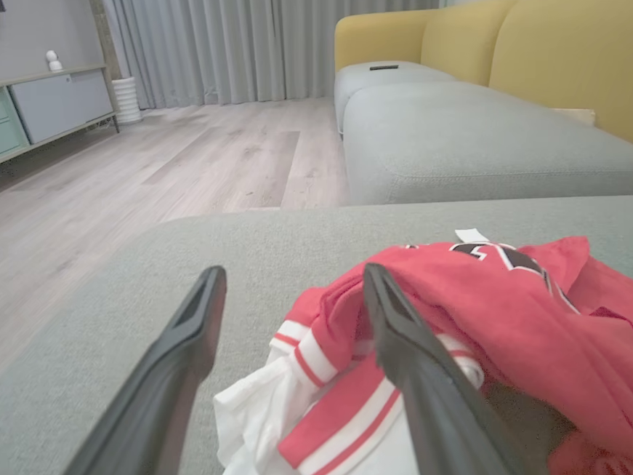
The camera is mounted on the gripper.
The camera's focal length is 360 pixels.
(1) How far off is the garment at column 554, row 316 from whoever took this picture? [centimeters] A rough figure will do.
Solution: 16
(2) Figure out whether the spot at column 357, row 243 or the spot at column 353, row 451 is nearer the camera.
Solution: spot at column 353, row 451
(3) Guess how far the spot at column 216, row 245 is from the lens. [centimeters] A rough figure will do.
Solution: 41
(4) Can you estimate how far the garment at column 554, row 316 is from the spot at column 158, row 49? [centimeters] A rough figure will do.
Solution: 410
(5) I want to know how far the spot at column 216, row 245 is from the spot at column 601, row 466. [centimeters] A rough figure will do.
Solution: 36
